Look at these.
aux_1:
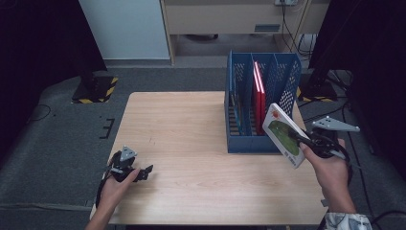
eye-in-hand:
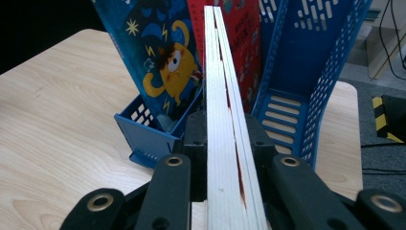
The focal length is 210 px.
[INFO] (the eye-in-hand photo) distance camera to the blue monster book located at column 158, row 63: 27.4 centimetres
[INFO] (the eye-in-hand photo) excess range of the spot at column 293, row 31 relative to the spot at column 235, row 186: 27.8 centimetres
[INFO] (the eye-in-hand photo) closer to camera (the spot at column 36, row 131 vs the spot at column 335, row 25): the spot at column 335, row 25
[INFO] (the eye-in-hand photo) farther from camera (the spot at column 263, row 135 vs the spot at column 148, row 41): the spot at column 148, row 41
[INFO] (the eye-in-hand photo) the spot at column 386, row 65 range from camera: 129.4 centimetres
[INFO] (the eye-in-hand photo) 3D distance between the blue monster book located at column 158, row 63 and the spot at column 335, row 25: 27.0 centimetres
